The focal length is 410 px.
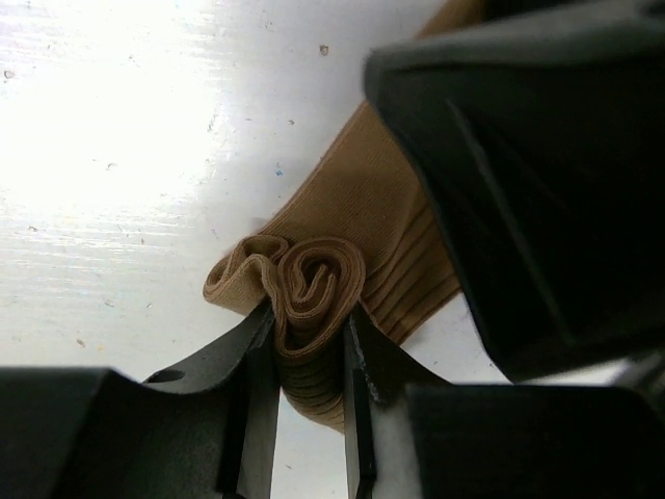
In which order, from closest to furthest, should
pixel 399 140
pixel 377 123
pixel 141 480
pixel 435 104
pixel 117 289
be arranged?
pixel 141 480
pixel 435 104
pixel 399 140
pixel 377 123
pixel 117 289

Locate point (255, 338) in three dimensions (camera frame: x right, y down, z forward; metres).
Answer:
(-0.018, 0.021, 0.098)

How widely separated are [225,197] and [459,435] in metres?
0.120

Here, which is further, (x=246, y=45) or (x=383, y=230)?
(x=383, y=230)

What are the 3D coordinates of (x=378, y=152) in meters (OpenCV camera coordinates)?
(0.015, -0.030, 0.124)

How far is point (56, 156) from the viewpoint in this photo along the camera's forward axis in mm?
124

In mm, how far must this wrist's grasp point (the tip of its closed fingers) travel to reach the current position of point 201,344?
56

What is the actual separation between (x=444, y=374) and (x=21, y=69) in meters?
0.197

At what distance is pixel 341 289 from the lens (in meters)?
0.132

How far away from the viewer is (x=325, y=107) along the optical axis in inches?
4.94

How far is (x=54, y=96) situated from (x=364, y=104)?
0.089 m

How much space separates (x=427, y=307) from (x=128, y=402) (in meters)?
0.125

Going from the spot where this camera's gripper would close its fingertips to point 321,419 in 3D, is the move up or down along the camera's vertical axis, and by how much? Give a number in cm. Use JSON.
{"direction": "down", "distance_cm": 4.1}

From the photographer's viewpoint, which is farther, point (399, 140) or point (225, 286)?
point (225, 286)

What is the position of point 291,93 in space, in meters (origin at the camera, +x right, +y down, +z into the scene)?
(-0.012, -0.048, 0.122)

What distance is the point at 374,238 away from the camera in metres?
0.139

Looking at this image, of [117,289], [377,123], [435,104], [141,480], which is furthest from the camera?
[117,289]

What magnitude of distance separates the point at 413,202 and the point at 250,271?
0.190 feet

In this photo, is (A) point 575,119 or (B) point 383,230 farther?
(B) point 383,230

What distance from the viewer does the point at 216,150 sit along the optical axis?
0.129m

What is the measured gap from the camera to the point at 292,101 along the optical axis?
0.405 ft

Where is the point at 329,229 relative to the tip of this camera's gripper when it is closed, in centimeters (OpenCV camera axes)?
(0.6, -2.5, -1.2)

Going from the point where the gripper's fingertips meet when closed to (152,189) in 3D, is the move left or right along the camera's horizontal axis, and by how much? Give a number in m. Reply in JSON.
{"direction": "left", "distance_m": 0.053}

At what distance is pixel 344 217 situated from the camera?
0.135m

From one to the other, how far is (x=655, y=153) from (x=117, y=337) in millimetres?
175

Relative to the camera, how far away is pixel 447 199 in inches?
3.41

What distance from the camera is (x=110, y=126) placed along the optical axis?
0.398 feet
